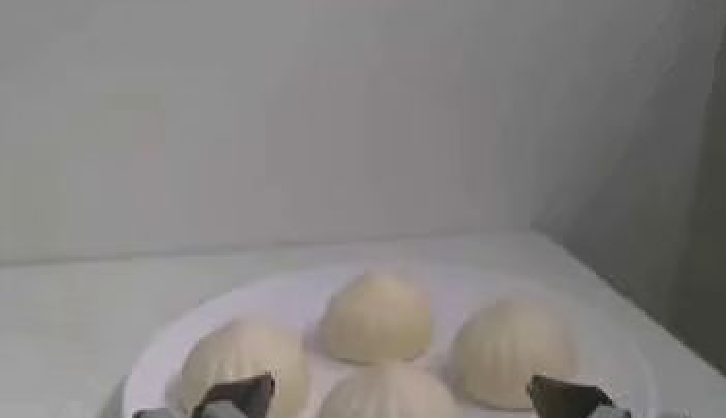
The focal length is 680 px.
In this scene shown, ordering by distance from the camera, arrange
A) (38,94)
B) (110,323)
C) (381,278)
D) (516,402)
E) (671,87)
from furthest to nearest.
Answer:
(671,87)
(38,94)
(110,323)
(381,278)
(516,402)

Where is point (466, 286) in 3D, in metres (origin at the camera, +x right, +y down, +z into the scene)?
(0.083, 0.062, 0.540)

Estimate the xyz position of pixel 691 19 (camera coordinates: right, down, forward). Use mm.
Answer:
(338, -194, 693)

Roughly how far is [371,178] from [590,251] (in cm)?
27.0

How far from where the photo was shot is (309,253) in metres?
0.69

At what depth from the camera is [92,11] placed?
1.996 feet

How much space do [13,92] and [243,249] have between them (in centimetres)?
25.6

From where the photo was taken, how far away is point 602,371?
0.42 meters

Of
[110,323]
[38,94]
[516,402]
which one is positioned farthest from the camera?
[38,94]

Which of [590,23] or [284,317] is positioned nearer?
[284,317]

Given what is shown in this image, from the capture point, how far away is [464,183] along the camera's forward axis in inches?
28.07

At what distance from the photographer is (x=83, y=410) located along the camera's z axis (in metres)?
0.42

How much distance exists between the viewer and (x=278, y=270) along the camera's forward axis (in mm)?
643

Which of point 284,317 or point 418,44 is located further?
point 418,44

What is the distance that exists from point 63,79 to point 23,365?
0.27 meters

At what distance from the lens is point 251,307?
0.50 metres

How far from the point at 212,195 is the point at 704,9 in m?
0.54

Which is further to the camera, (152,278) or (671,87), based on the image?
(671,87)

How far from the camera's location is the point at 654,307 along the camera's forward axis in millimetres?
798

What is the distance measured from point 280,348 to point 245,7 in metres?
0.35

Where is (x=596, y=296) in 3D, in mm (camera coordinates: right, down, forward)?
(204, 77, 586)

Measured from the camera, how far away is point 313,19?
0.64 m

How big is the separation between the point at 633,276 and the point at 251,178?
1.481 ft
